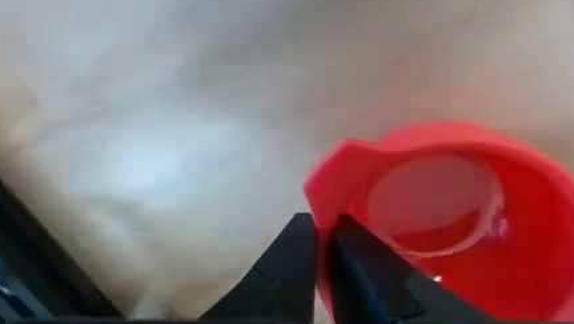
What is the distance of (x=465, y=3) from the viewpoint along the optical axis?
100 mm

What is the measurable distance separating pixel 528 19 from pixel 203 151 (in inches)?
3.62

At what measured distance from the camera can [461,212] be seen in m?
0.123

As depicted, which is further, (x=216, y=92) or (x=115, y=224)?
(x=115, y=224)

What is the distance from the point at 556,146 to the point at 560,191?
0.013 m

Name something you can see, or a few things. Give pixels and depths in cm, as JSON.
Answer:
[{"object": "pink cup", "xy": [482, 236], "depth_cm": 12.2}]

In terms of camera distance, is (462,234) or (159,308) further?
(159,308)

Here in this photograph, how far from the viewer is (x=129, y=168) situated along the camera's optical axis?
0.139 metres

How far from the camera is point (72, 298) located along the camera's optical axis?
0.154 meters

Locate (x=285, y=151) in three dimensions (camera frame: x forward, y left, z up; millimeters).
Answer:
(125, 0, 3)

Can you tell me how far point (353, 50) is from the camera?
0.358 ft

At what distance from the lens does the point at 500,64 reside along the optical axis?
0.343ft

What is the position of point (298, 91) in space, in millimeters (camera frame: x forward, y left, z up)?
(117, -3, 19)

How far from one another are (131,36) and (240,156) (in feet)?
0.149

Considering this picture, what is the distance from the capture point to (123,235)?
15.2cm

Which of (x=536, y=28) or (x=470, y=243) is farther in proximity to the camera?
(x=470, y=243)

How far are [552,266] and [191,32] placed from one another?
4.49 inches

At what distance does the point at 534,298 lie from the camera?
0.376ft
